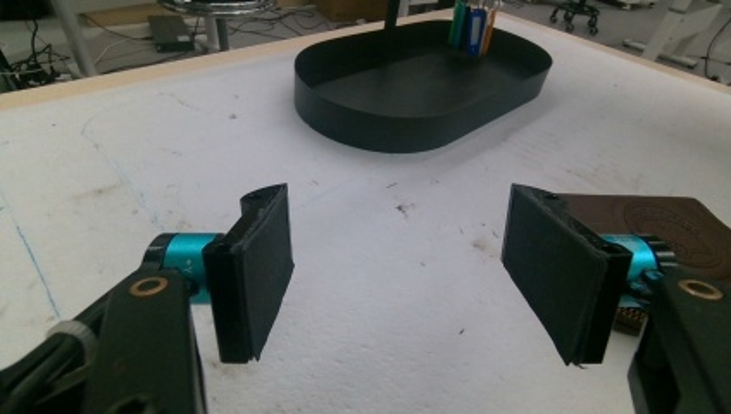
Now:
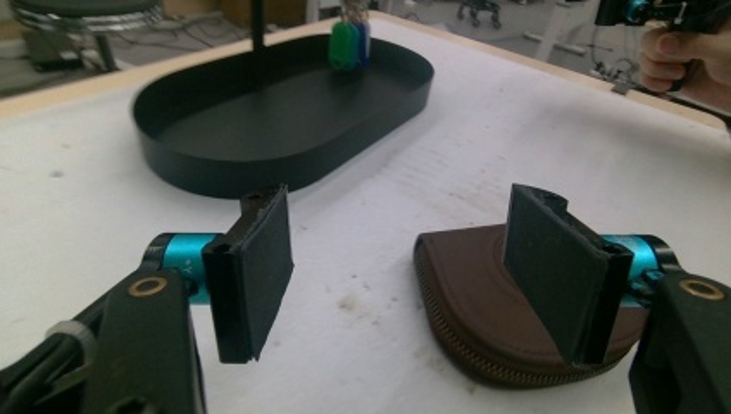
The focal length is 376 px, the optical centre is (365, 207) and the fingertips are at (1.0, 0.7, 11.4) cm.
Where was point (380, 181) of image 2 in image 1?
[500, 153]
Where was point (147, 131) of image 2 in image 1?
[307, 84]
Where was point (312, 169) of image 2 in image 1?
[443, 134]
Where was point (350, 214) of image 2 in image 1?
[476, 176]
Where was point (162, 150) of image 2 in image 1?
[317, 101]
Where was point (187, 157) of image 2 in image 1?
[341, 109]
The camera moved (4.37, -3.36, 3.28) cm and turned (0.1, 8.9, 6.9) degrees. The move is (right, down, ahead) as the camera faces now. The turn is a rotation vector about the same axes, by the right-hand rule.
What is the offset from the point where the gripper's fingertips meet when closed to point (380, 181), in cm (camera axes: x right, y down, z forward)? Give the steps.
Match in image 1: (500, 153)
Lens distortion: small
Without the rotation = (500, 153) rotated by (-0.1, -8.9, -6.9) degrees = (430, 144)
Shift in x = 430 − 380 = 50 px
Pixels from centre = 430 − 365 = 65 px
Depth = (focal length × move right − pixels from centre × move ahead) / shift = (376 × 4.37 − 65 × 3.28) / 50 = (1643.12 − 213.2) / 50 = 1429.92 / 50 = 28.6 cm
Right of the camera = (x − centre x) × depth / focal length = (380 − 365) × 28.6 / 376 = 1.1 cm
Down from the camera = (y − centre y) × depth / focal length = (181 − 207) × 28.6 / 376 = -2.0 cm
Offset = (right, down, depth) − fingertips = (1.1, -2.0, 28.6) − (1.0, 0.7, 11.4) = (0.1, -2.7, 17.2) cm
Between the fingers? no
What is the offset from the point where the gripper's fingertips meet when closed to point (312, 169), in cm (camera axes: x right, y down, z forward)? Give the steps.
Match in image 1: (443, 134)
Lens distortion: small
Without the rotation = (443, 134) rotated by (-0.1, -8.9, -6.9) degrees = (375, 131)
Shift in x = 375 − 312 = 63 px
Pixels from centre = 375 − 365 = 10 px
Depth = (focal length × move right − pixels from centre × move ahead) / shift = (376 × 4.37 − 10 × 3.28) / 63 = (1643.12 − 32.8) / 63 = 1610.32 / 63 = 25.6 cm
Right of the camera = (x − centre x) × depth / focal length = (312 − 365) × 25.6 / 376 = -3.6 cm
Down from the camera = (y − centre y) × depth / focal length = (169 − 207) × 25.6 / 376 = -2.6 cm
Offset = (right, down, depth) − fingertips = (-3.6, -2.6, 25.6) − (1.0, 0.7, 11.4) = (-4.6, -3.3, 14.2) cm
Between the fingers? no
